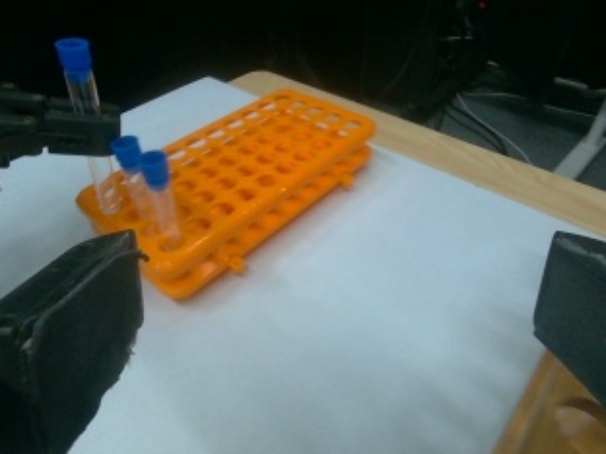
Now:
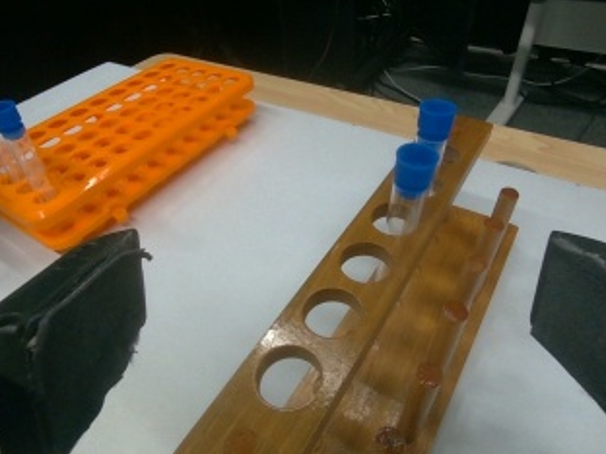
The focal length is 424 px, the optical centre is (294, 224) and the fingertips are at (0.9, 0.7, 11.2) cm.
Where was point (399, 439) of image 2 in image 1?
out of view
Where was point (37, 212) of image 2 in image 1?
[165, 262]
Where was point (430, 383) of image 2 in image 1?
out of view
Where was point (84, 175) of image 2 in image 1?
[211, 222]
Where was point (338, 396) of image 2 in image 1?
out of view
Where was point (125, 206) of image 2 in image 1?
[241, 255]
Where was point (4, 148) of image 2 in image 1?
[142, 188]
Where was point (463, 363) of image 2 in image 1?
out of view
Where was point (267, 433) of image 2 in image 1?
out of view
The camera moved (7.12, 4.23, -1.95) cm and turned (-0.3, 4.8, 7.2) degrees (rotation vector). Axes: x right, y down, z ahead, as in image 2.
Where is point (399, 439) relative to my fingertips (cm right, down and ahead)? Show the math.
Same point in image 1: out of view, so can't triangulate
Depth by eye ≈ 14.0 cm
Right of the camera = (x - centre x) · depth / focal length = (399 - 294) · 14.0 / 424 = 3.5 cm
Down from the camera = (y - centre y) · depth / focal length = (439 - 224) · 14.0 / 424 = 7.1 cm
Offset = (right, down, depth) - fingertips = (3.5, 7.1, 14.0) - (0.9, 0.7, 11.2) = (2.6, 6.4, 2.8) cm
Between the fingers? no
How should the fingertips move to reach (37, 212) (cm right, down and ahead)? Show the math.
Same point in image 1: (165, 262)
Lens distortion: small
Corrected for the turn = (165, 262) rotated by (0.3, -4.8, -7.2) degrees = (131, 279)
Parallax in x = 131 - 37 = 94 px
Pixels from centre = 131 - 294 = -163 px
Depth = (focal length · move right - pixels from centre · move ahead) / parallax = (424 · 7.12 - (-163) · (-1.95)) / 94 = (3018.88 - 317.85) / 94 = 2701.03 / 94 = 28.7 cm
Right of the camera = (x - centre x) · depth / focal length = (37 - 294) · 28.7 / 424 = -17.4 cm
Down from the camera = (y - centre y) · depth / focal length = (212 - 224) · 28.7 / 424 = -0.8 cm
Offset = (right, down, depth) - fingertips = (-17.4, -0.8, 28.7) - (0.9, 0.7, 11.2) = (-18.3, -1.5, 17.5) cm
Between the fingers? no
